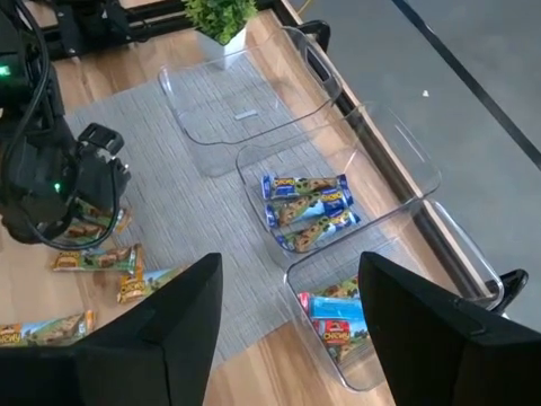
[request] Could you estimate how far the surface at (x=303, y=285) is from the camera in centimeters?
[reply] Approximately 52.4 cm
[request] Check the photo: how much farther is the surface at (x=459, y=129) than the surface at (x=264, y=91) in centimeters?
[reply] Approximately 119.8 cm
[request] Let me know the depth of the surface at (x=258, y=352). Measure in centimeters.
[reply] Approximately 48.0 cm
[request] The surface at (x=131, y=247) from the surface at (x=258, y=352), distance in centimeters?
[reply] Approximately 23.2 cm
